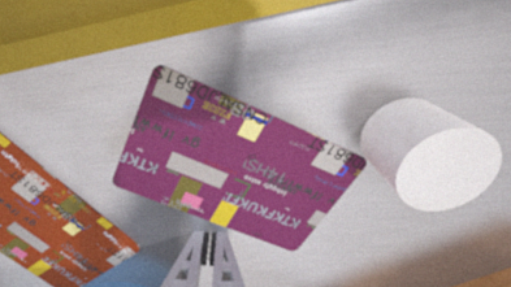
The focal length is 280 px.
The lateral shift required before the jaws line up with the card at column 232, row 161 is 0.4 inches to the right.
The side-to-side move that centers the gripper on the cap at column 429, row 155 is 2.5 inches to the right.
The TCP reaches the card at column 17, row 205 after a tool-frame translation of 3.2 inches to the left, 0.6 inches up and 0.1 inches back.
